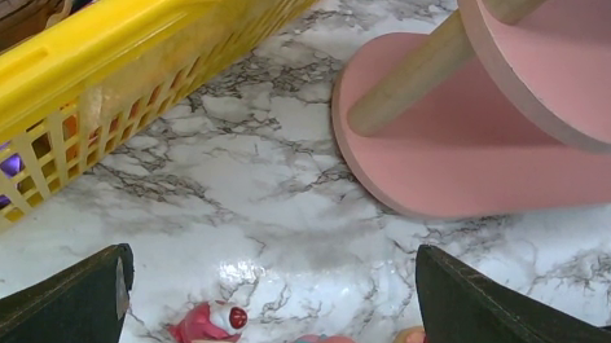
**If you stood in front of the camera looking at it, would the yellow basket at x=78, y=88 be on your right?**
Yes.

**Sliding the pink shelf board at x=602, y=66 straight sideways out of the frame, which way is the longer trip, left or right?**
Left.

